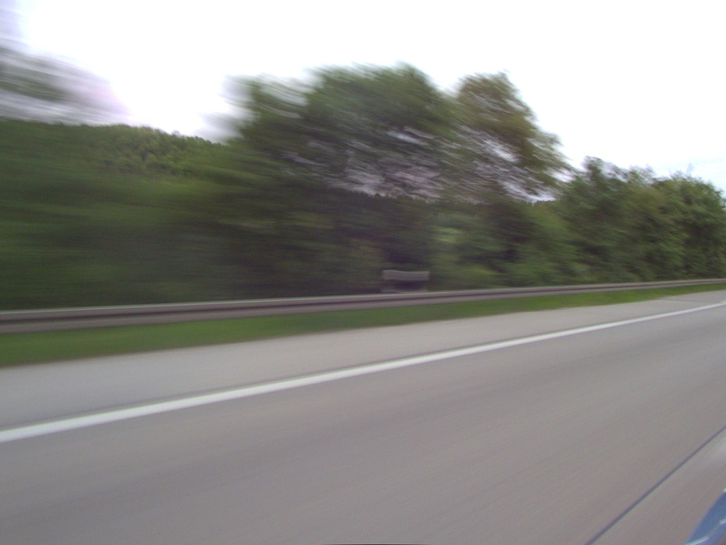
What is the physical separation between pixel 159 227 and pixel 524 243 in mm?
17823

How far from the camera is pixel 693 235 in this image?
1595 inches

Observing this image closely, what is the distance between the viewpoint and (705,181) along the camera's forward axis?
47.4 meters

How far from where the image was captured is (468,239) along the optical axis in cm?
2490

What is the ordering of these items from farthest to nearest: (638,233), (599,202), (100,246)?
(638,233)
(599,202)
(100,246)

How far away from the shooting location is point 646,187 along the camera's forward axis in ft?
102

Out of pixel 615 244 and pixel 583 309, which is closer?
pixel 583 309

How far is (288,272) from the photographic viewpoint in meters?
15.6

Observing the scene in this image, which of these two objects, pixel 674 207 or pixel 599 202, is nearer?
pixel 599 202

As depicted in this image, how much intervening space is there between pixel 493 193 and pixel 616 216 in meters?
10.9

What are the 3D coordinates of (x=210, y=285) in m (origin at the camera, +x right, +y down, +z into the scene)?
(-4.36, 0.37, 13.07)

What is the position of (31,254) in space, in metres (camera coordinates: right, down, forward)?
(-6.99, -0.38, 9.73)

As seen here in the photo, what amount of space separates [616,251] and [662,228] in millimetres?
9236

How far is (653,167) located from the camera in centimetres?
3607

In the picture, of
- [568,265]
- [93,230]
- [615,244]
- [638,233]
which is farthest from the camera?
[638,233]

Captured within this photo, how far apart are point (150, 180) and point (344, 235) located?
763 cm

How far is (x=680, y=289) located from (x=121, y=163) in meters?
29.1

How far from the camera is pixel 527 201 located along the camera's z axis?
2400 cm

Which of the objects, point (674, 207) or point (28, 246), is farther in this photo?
point (674, 207)

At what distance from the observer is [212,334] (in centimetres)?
858

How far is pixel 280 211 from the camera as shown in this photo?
618 inches

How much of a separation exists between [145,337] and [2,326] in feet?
6.61

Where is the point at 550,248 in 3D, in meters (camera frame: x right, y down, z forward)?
(10.61, -1.32, 25.15)
